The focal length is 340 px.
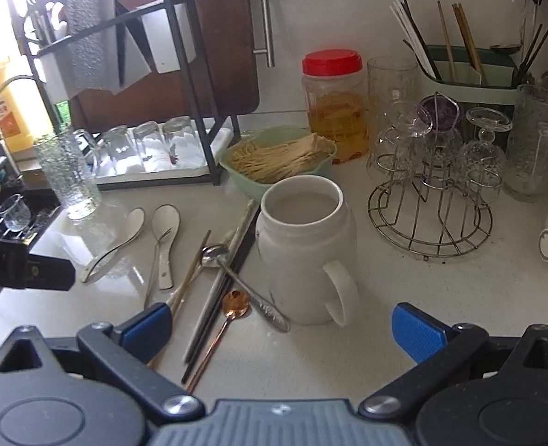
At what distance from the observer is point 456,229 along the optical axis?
15.12 inches

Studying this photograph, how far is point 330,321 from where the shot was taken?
32.6 centimetres

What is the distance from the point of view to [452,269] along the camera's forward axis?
1.131 ft

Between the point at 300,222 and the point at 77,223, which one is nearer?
the point at 300,222

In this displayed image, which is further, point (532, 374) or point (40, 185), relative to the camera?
point (40, 185)

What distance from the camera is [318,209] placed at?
11.85 inches

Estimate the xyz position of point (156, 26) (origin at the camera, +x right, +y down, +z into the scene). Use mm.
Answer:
(-160, -265, 390)

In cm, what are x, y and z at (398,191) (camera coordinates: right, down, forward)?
(17.4, -4.4, 45.8)

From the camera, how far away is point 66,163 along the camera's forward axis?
48.8cm

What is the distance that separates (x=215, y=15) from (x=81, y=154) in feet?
1.058

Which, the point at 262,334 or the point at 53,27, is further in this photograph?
the point at 53,27

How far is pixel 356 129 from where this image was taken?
1.689 feet

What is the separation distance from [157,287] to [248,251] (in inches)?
4.73

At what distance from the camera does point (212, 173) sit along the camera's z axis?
1.740 ft

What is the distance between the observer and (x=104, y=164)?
0.613 metres

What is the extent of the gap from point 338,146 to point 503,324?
1.160 ft

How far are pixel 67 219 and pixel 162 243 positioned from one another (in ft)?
0.827
